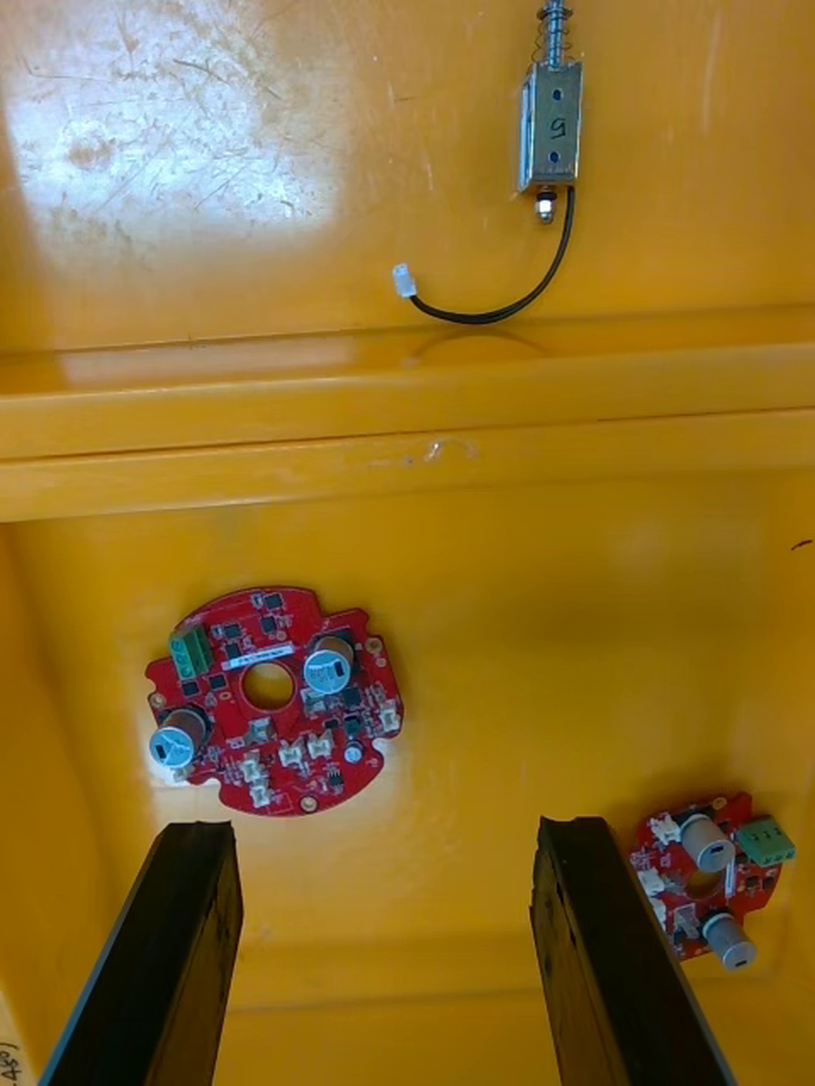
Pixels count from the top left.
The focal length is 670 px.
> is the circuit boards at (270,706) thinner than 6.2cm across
No
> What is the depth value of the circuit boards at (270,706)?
About 25.2cm
